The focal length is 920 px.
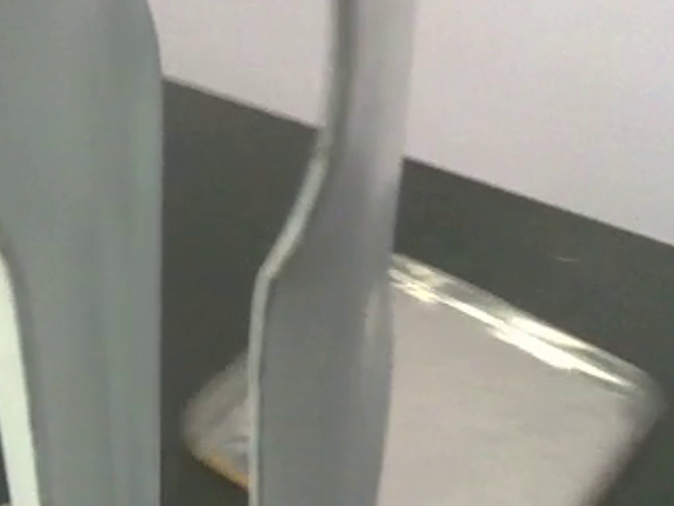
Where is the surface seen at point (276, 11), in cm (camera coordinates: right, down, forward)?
(-4.8, -18.3, 70.0)

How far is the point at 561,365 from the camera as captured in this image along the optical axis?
52.1 cm

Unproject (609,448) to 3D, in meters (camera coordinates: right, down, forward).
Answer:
(0.131, 0.096, 0.477)

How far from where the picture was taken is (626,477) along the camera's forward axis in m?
0.468

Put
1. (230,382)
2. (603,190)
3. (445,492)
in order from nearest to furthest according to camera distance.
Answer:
(445,492), (230,382), (603,190)

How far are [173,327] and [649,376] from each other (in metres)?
0.262

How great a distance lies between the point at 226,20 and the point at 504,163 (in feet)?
0.807

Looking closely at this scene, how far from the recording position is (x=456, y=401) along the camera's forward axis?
495mm

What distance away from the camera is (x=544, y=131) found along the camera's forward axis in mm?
639

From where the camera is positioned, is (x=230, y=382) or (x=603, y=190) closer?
(x=230, y=382)

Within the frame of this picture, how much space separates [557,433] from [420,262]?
0.151 m

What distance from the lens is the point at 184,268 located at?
579 mm

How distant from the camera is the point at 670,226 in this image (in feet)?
2.063

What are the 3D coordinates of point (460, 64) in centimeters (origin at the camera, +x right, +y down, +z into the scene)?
(8.0, -12.7, 64.3)

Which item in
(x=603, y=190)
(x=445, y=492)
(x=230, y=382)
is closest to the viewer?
(x=445, y=492)

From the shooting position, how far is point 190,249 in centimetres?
59.3

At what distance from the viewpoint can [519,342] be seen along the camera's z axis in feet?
1.751

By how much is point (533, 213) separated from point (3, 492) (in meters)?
0.386

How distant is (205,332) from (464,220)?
0.199 m

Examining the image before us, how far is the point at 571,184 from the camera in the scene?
650 millimetres

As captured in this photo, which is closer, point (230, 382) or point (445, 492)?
point (445, 492)

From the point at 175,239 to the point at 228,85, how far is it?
0.211 meters
